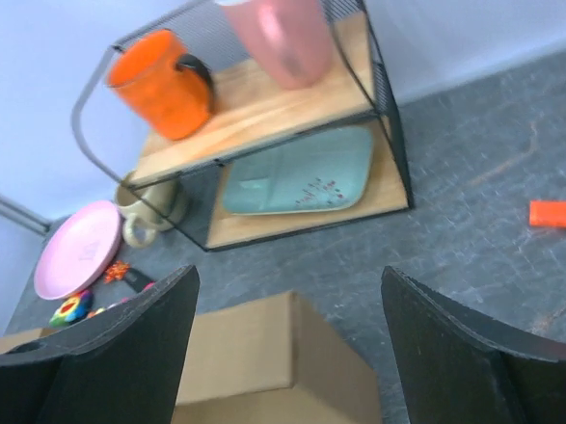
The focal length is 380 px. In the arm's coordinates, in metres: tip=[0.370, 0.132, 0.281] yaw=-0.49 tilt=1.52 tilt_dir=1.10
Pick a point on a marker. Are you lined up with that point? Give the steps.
Marker: pixel (558, 214)
Where the gripper would land if lowered vertically: (419, 402)
Gap right in the picture ~ 0.165 m
Gap up in the picture ~ 0.143 m
Picture right, in the arm's axes = (cos(yaw), sin(yaw)) = (cos(-0.49), sin(-0.49)) = (0.882, -0.471)
Picture up, in the arm's axes = (-sin(yaw), cos(yaw)) = (0.471, 0.882)
Move = gap right * picture right + gap up * picture up = 0.165 * (0.882, -0.471) + 0.143 * (0.471, 0.882) = (0.213, 0.048) m
New position = tip + move = (0.370, 0.132) + (0.213, 0.048) = (0.583, 0.180) m
Distance to move = sqrt(0.213**2 + 0.048**2) = 0.218 m
Lined up (within 0.02 m)? 0.218 >= 0.02, so no
